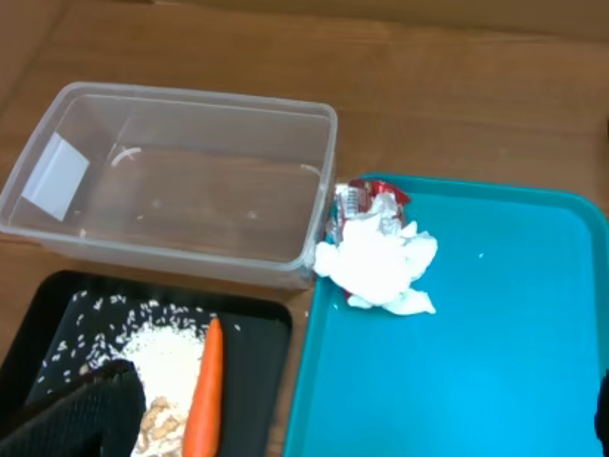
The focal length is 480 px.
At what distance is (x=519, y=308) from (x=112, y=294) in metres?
0.435

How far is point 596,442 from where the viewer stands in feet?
1.330

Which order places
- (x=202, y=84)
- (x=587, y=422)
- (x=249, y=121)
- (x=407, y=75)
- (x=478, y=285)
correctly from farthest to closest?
(x=202, y=84), (x=407, y=75), (x=249, y=121), (x=478, y=285), (x=587, y=422)

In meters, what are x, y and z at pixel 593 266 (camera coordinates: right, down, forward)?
(0.307, 0.041, 0.472)

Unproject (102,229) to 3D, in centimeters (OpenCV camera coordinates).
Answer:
(-23.2, 0.0, 59.5)

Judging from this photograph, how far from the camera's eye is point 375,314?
0.495 metres

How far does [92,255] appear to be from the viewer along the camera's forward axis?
548mm

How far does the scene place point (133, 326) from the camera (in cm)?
53.4

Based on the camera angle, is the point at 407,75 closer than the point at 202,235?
No

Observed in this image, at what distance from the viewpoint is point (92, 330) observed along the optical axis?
1.773ft

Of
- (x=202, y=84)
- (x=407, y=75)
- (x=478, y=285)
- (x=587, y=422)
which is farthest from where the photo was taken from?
(x=202, y=84)

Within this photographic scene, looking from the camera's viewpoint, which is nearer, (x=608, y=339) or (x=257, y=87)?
(x=608, y=339)

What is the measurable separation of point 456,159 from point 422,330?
0.698 ft

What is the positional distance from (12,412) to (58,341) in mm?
73

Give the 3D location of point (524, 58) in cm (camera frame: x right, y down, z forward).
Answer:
(29.6, -23.1, 60.8)

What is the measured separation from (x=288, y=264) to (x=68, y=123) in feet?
1.057

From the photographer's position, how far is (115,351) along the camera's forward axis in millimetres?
525

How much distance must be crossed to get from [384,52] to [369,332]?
1.269 ft

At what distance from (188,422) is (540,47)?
62.4 centimetres

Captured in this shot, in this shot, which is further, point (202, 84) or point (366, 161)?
point (202, 84)

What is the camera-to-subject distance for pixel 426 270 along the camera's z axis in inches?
19.89

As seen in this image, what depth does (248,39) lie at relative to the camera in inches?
27.52

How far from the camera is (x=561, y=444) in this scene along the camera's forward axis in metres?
0.411
